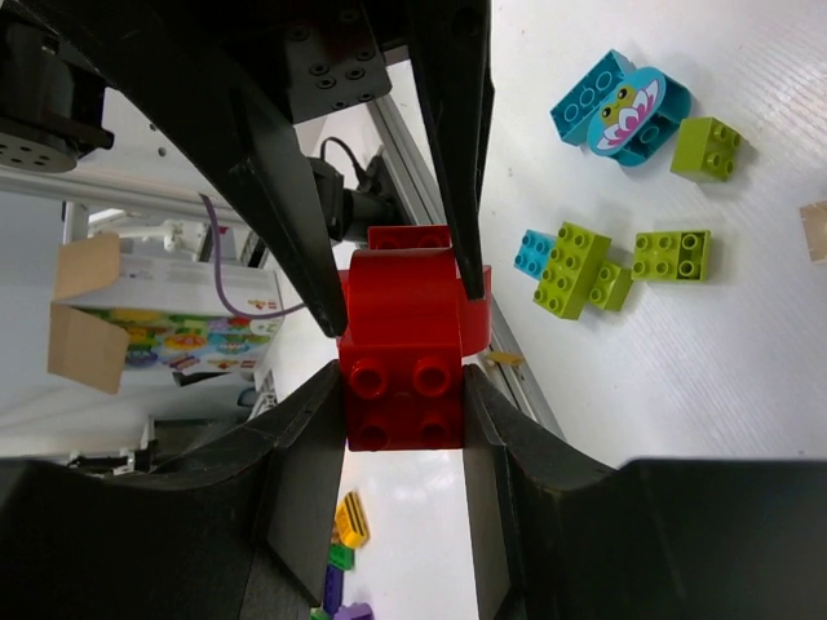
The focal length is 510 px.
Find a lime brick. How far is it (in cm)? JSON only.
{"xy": [707, 142], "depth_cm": 29.0}
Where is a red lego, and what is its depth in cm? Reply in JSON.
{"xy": [415, 323], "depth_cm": 14.0}
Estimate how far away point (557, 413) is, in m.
0.401
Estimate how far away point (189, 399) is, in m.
2.794
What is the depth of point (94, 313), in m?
0.761
